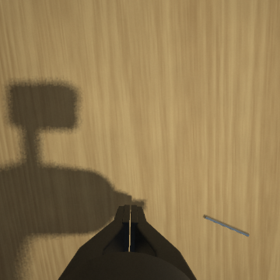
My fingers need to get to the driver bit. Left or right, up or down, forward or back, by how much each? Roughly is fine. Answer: Right 102 mm, then down 21 mm, then forward 26 mm
